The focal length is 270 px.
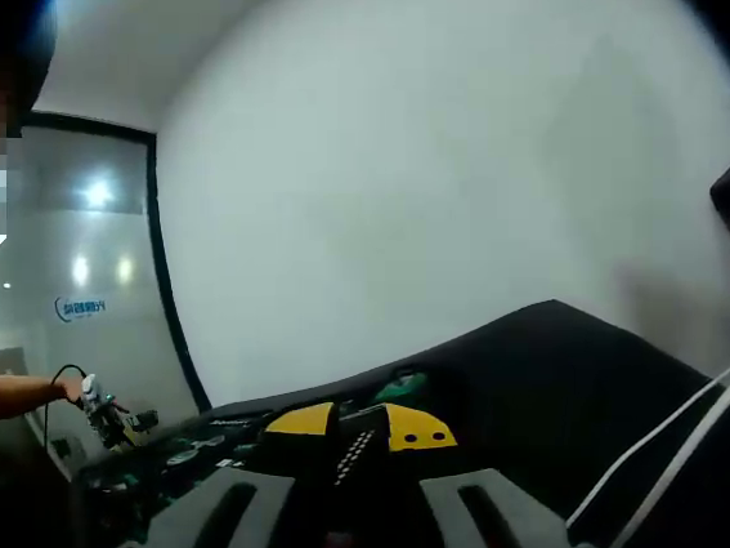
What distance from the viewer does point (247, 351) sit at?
31.80 inches

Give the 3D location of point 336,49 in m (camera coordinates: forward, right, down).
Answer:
(0.638, -0.086, -0.706)

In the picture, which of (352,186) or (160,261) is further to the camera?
(160,261)

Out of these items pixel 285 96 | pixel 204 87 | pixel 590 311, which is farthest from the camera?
pixel 204 87

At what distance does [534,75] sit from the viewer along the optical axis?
430 millimetres

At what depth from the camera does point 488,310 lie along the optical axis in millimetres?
530

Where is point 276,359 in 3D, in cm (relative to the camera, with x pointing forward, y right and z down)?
(76.0, -26.7, 25.5)

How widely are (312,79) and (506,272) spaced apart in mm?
770

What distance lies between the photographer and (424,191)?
572 mm

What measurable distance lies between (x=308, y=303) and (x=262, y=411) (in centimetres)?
32.8

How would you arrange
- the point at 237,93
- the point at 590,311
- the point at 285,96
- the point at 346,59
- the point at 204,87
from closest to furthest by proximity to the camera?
the point at 590,311 < the point at 346,59 < the point at 285,96 < the point at 237,93 < the point at 204,87

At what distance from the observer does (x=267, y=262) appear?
0.753 metres

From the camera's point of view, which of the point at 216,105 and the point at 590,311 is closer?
the point at 590,311

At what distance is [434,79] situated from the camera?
536 mm

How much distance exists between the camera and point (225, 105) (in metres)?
0.839

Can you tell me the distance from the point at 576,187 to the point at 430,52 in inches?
19.57

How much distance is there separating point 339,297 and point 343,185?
10.94 inches

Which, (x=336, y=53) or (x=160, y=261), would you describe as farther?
(x=160, y=261)

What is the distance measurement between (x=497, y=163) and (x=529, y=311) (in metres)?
0.315

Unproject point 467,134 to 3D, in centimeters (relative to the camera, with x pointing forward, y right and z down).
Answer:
(52.2, 23.0, -31.2)

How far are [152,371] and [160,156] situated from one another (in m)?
1.113

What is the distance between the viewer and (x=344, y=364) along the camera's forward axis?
0.669 meters

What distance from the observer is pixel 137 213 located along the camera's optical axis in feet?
3.185
